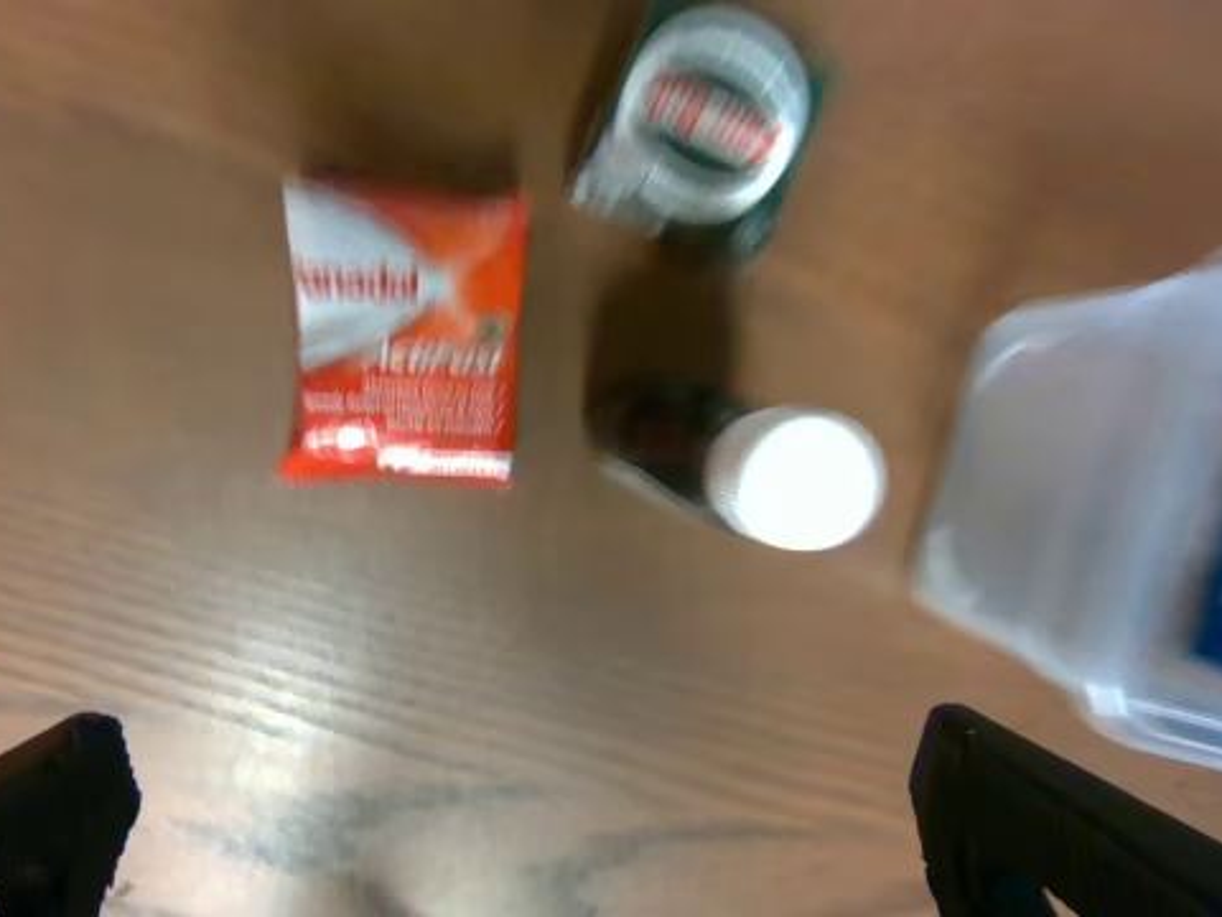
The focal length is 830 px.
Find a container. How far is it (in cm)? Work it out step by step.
Location: (1126, 380)
Edges: (1113, 291), (1113, 737)
Span in the image = 737 - 291 = 446 px
Real span ≈ 12.5 cm
Depth = focal length * real span / span in the image = 830 * 12.5 / 446 = 23.3 cm
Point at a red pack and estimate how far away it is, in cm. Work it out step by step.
Location: (408, 258)
Edges: (399, 475), (406, 192)
Span in the image = sqrt((406 - 399)^2 + (475 - 192)^2) = 283 px
Real span ≈ 8.0 cm
Depth = focal length * real span / span in the image = 830 * 8.0 / 283 = 23.5 cm
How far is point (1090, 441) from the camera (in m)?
0.23
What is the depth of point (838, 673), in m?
0.30
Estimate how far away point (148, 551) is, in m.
0.27
